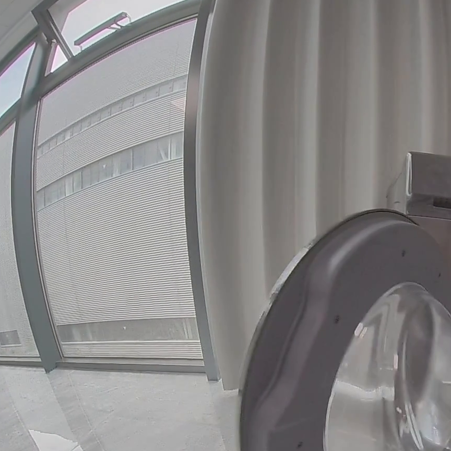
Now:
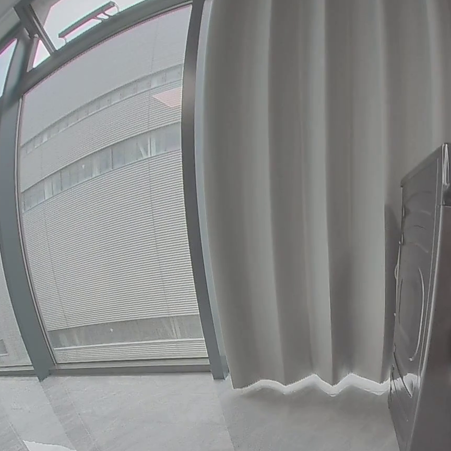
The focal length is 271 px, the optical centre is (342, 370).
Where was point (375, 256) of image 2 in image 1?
hidden
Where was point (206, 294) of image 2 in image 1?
[203, 297]
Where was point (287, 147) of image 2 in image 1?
[280, 158]
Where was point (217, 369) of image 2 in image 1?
[211, 371]
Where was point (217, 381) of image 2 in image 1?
[211, 382]
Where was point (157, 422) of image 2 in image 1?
[150, 417]
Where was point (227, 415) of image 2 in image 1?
[218, 415]
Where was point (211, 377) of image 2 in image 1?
[206, 378]
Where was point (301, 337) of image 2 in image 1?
hidden
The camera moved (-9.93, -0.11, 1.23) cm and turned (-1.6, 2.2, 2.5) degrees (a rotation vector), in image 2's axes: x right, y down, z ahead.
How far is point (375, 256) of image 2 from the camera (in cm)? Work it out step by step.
Same point in image 1: hidden, so can't triangulate
Depth ≈ 95.8 cm
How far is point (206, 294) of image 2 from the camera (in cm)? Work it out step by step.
Same point in image 1: (203, 297)
Lens distortion: too large to triangulate
Depth ≈ 108.1 cm
